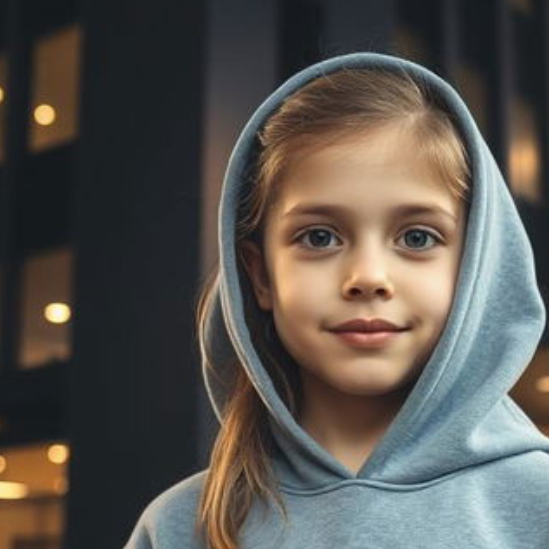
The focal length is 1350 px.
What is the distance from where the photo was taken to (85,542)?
18534mm

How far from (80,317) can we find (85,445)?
5.94ft

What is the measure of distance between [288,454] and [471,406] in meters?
0.24

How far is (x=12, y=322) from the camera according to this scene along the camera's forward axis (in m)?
20.8

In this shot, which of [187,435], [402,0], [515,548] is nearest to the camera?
[515,548]

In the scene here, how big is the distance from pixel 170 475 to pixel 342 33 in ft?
22.6

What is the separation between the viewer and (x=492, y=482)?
163 cm

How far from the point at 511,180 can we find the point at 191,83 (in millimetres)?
7669

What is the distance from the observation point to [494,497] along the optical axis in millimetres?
1616

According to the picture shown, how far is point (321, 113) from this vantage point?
1.72 meters

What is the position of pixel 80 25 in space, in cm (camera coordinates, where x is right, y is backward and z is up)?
(-291, -2071, 376)

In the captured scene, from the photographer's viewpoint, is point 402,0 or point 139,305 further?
point 402,0

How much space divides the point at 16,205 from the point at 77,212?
5.85 ft

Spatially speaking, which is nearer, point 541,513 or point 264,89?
point 541,513

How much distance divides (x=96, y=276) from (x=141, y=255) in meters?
0.95

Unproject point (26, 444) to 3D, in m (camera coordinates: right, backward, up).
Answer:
(-3.73, -20.66, -2.57)

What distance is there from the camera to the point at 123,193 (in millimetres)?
18945

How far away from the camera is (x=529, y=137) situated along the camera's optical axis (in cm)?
2524

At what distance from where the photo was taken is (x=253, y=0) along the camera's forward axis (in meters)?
19.0

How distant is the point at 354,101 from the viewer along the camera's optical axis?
171cm

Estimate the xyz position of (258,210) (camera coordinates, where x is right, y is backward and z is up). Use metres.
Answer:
(-0.02, -1.79, 0.08)

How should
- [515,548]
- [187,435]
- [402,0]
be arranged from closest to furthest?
[515,548] → [187,435] → [402,0]

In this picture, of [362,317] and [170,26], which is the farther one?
[170,26]
